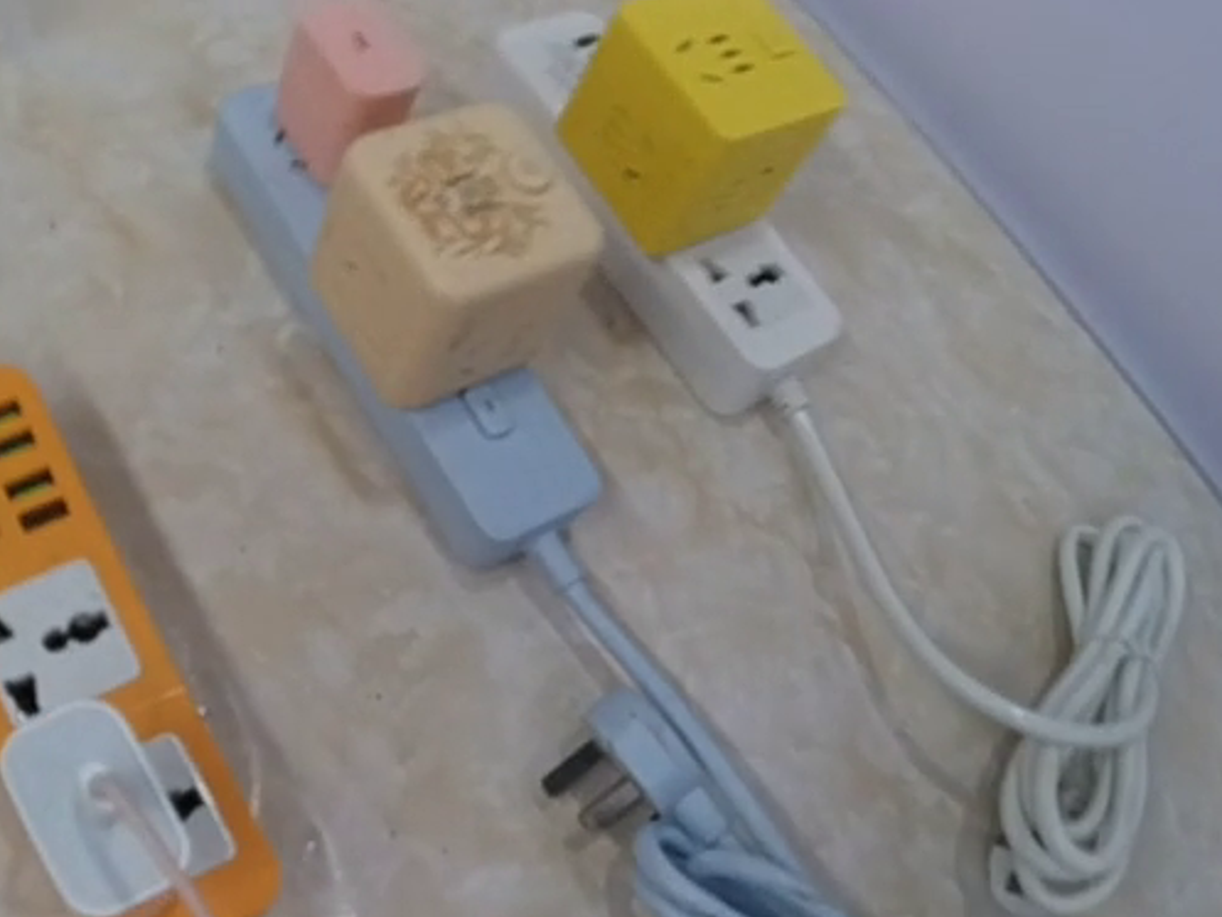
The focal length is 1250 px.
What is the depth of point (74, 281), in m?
0.37
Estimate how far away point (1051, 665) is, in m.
0.43
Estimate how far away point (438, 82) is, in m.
0.45
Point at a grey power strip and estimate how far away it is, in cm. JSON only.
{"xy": [492, 460], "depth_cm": 35.6}
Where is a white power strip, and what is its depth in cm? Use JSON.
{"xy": [733, 308], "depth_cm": 40.6}
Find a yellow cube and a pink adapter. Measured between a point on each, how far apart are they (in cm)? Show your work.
Yellow cube: pixel (701, 109), depth ≈ 35.1 cm
Pink adapter: pixel (350, 79), depth ≈ 34.3 cm
Gap across the image ≈ 10.2 cm
Depth gap = 35.1 - 34.3 = 0.8 cm
Total distance = √(gap across the image² + depth gap²) = √(10.2² + 0.8²) = 10.2 cm
